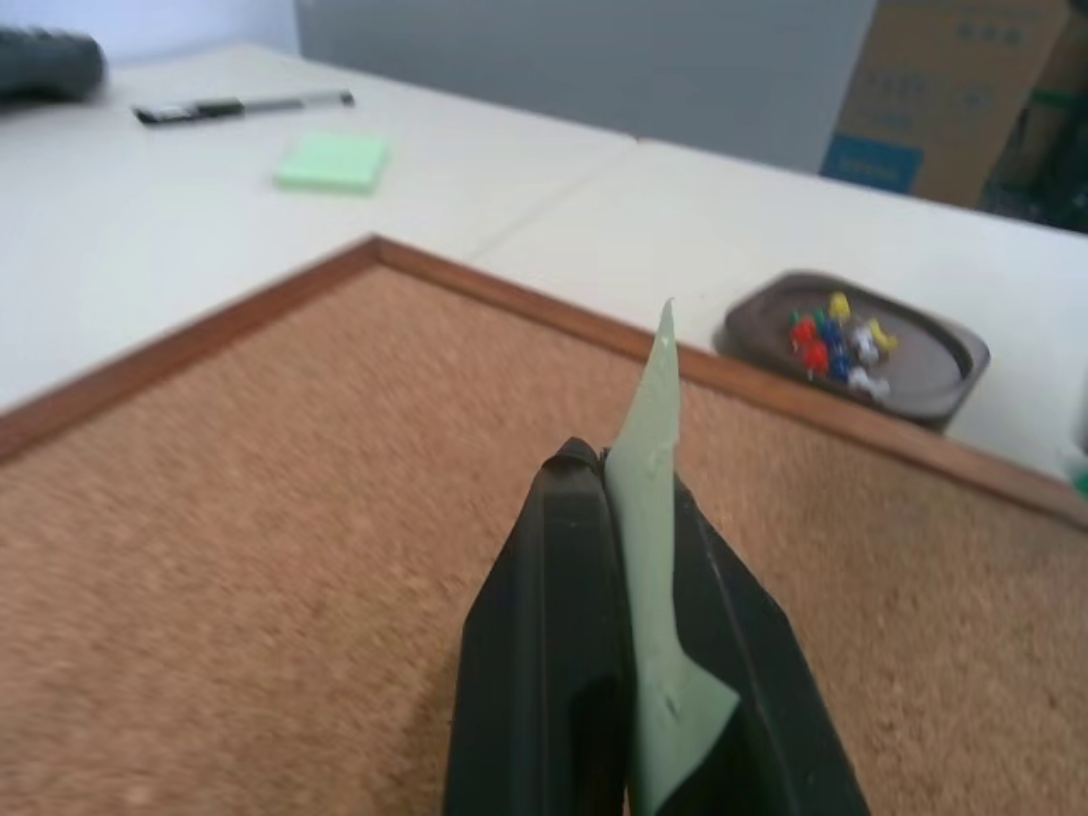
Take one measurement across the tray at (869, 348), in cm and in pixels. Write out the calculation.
Real size: about 9.2 cm
Edge pixels: (740, 301), (974, 387)
Apparent size = sqrt((974 - 740)^2 + (387 - 301)^2) = 249 px
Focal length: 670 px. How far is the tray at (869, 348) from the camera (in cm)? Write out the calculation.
Depth = focal length * real size / apparent size = 670 * 9.2 / 249 = 24.8 cm
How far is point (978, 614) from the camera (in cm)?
16.0
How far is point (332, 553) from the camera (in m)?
0.157
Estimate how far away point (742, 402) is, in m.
0.222
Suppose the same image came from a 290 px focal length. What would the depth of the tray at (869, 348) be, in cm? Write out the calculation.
Depth = focal length * real size / apparent size = 290 * 9.2 / 249 = 10.7 cm
